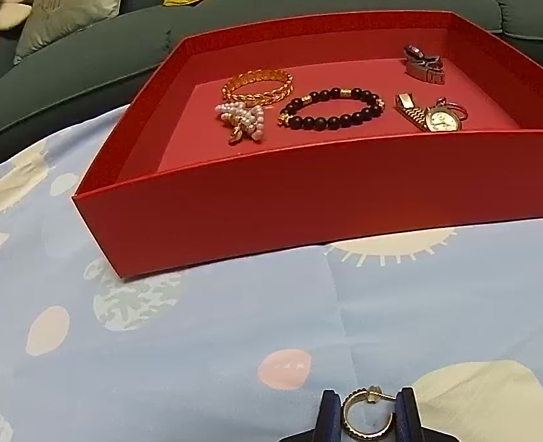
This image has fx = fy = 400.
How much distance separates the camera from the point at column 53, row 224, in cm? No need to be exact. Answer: 24 cm
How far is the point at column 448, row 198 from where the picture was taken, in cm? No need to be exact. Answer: 15 cm
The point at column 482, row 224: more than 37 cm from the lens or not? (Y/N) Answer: N
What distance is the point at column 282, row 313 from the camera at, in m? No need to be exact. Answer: 0.15 m
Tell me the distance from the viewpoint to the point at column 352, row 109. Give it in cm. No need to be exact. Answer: 27 cm
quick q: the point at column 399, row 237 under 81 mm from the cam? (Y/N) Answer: N
